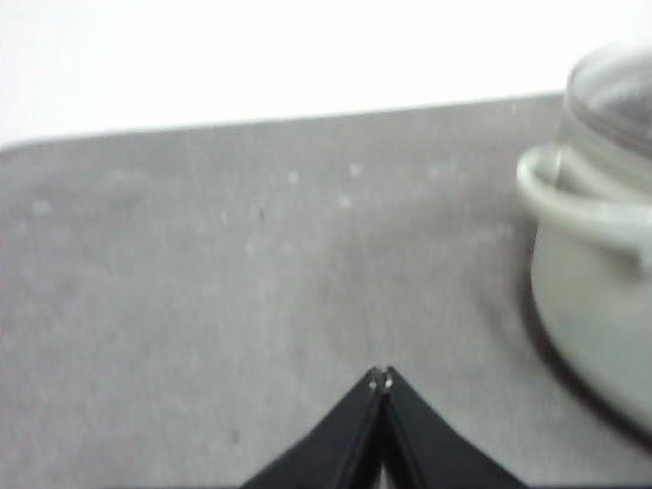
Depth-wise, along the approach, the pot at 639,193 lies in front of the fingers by 9.0 cm.
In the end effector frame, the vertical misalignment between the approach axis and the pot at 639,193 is 2.9 cm up.
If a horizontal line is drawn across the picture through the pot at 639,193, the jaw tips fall below it.
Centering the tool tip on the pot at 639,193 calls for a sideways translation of 9.9 cm to the right.
